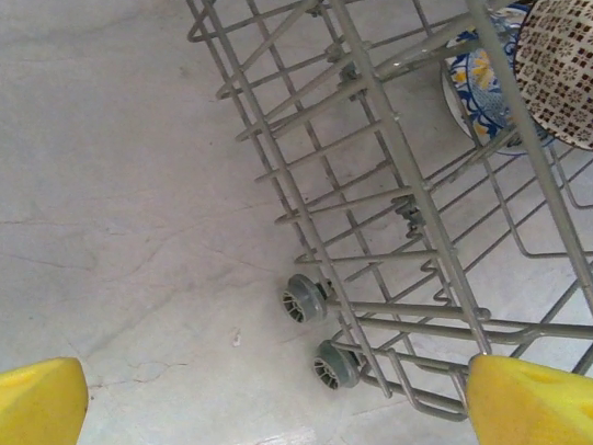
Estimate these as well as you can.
forward gap from the gripper tips along the approach axis to the beige brown-lattice ceramic bowl near (571, 57): 21.3cm
wrist-cam end effector alignment to the beige brown-lattice ceramic bowl near (571, 57): Right by 18.6cm / up by 4.6cm
